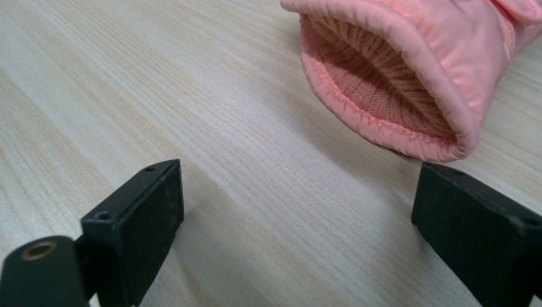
(1) From the camera, how far is the pink glove seen at 409,70? Tell me briefly.
Solution: 86 mm, roughly.
(2) Estimate the true distance between the pink glove seen at 409,70 and the surface at 161,163. Tell me briefly.
Solution: Best guess: 81 mm.
(3) Checking: how far is the surface at 161,55 from my camera right now? Tell me briefly.
Solution: Depth: 141 mm.
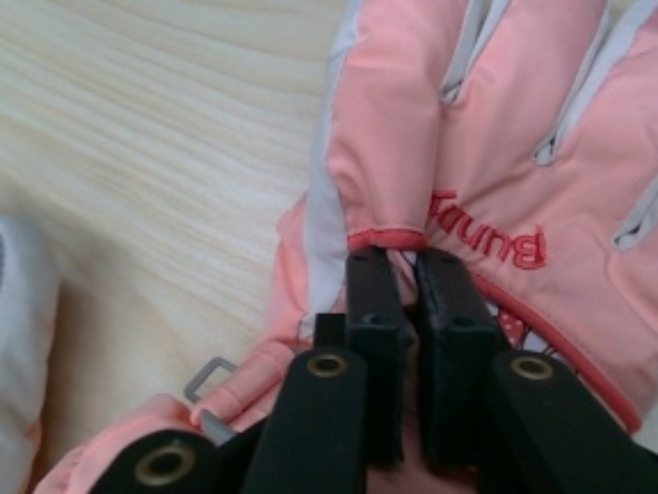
(4) From the camera, how far is the pink glove seen at 506,170? Tell me briefly.
Solution: 117 mm, roughly.
(5) Estimate the true distance between the pink glove seen at 506,170 and the surface at 455,371. Tell me briefly.
Solution: Best guess: 62 mm.
(6) Checking: how far is the surface at 206,287 from my camera right now? Tell me briefly.
Solution: Depth: 144 mm.
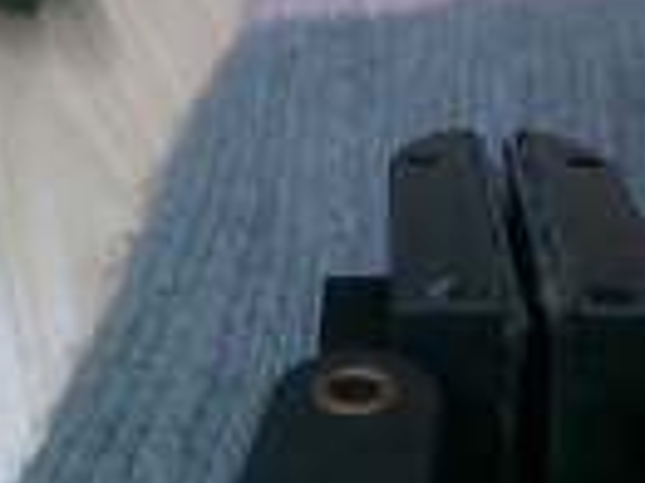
(7) From the camera, how far is the surface at 494,303? Tell me briefly.
Solution: 74 mm, roughly.
(8) Estimate the true distance between the top mitten seen at 529,86 and the surface at 480,372. Tell me briefly.
Solution: Best guess: 69 mm.
(9) Checking: how far is the surface at 46,56 from my camera right now? Tell me briefly.
Solution: Depth: 203 mm.
